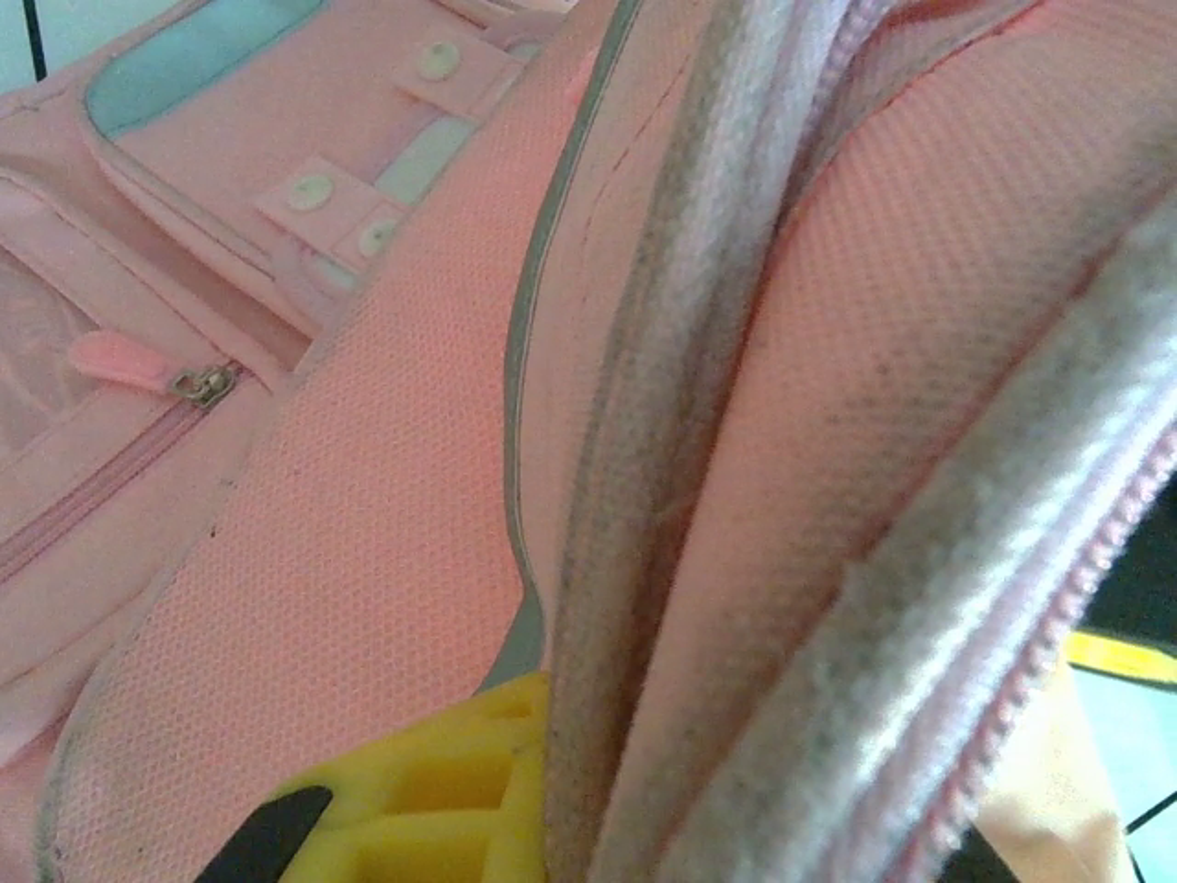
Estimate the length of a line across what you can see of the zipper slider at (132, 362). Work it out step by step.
Real span ≈ 5.9 cm
Edge pixels: (72, 346), (230, 390)
Span in the image = sqrt((230 - 72)^2 + (390 - 346)^2) = 164 px
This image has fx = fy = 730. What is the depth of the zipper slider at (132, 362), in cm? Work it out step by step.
Depth = focal length * real span / span in the image = 730 * 5.9 / 164 = 26.3 cm
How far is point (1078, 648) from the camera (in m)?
0.18
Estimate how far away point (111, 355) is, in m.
0.26
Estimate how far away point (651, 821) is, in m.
0.06
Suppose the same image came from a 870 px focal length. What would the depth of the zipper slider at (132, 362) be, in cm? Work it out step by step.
Depth = focal length * real span / span in the image = 870 * 5.9 / 164 = 31.3 cm
